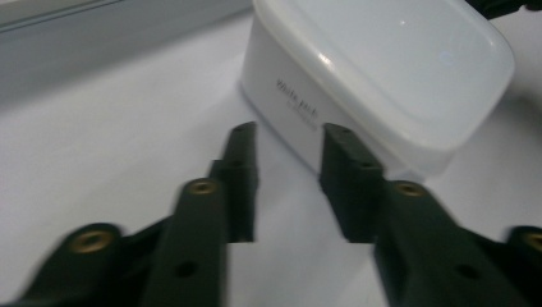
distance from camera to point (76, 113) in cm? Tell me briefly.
Approximately 13.4 cm.
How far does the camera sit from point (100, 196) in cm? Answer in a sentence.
I'd say 12.0 cm.
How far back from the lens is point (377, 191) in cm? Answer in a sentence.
The depth is 7.6 cm.
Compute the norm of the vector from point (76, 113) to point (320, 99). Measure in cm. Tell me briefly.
Around 11.7 cm.
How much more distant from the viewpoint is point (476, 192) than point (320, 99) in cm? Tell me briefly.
About 7.2 cm further away.
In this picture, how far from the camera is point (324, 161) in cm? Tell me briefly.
Depth: 9.8 cm.
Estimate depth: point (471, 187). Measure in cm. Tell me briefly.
Approximately 18.9 cm.
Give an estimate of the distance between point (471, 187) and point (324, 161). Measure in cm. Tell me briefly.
Estimated: 15.1 cm.
